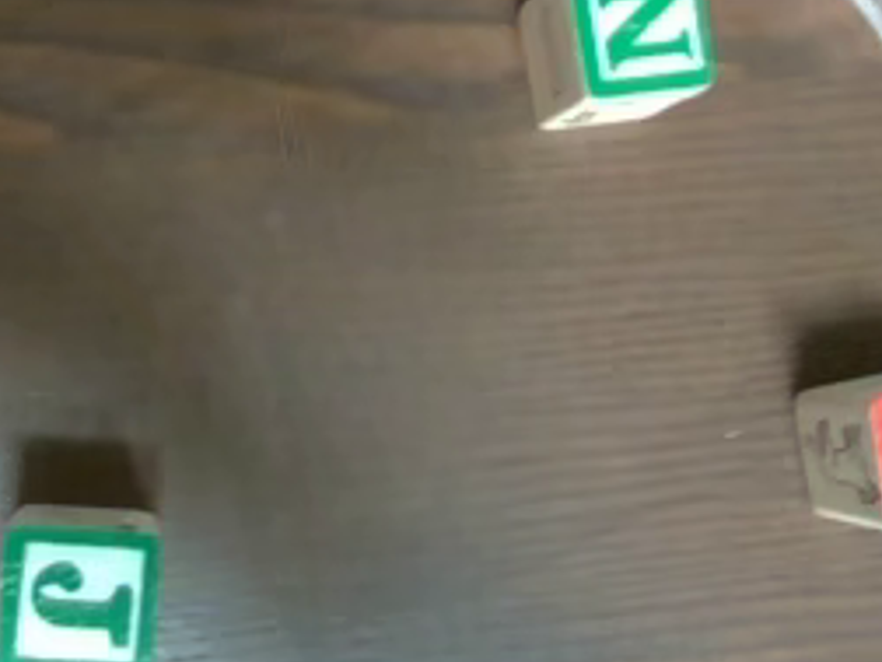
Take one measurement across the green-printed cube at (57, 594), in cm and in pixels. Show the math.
True span ≈ 2.9 cm
Opposite edges: (1, 591), (155, 600)
Span in pixels = sqrt((155 - 1)^2 + (600 - 591)^2) = 154 px
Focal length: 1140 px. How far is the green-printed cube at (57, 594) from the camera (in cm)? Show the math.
Distance from the camera = focal length * true span / span in pixels = 1140 * 2.9 / 154 = 21.5 cm
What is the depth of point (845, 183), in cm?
27.2
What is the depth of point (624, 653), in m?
0.26
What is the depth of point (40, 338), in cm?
24.6
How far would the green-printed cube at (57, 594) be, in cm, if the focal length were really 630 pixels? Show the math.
Distance from the camera = focal length * true span / span in pixels = 630 * 2.9 / 154 = 11.9 cm
